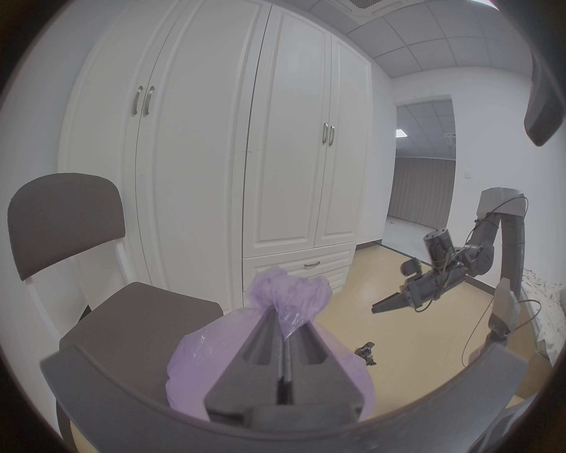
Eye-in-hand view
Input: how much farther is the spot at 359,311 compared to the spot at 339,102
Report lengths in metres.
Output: 0.261 m
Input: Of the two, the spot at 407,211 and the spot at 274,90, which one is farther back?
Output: The spot at 407,211
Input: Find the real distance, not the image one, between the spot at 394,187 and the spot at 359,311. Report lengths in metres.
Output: 6.016 m
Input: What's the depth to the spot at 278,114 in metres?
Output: 0.543 m
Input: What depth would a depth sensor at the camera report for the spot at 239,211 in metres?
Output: 0.591 m
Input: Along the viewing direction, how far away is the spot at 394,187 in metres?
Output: 5.030 m
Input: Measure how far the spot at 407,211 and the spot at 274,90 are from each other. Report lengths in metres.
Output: 6.145 m
